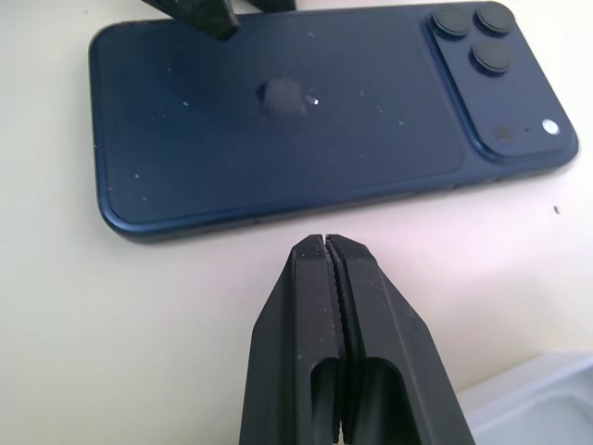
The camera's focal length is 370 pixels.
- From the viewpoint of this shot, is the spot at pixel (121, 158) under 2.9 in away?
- no
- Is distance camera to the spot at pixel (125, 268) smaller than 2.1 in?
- no
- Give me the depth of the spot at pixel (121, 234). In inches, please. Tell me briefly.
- 4.3 in.
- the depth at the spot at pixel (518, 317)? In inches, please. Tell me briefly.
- 4.7 in or so.
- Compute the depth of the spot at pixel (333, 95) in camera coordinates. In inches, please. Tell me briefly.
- 5.3 in or so.
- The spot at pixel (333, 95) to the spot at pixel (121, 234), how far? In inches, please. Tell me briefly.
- Straight line: 3.4 in.
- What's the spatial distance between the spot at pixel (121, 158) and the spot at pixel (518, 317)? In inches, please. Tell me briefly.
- 5.5 in or so.
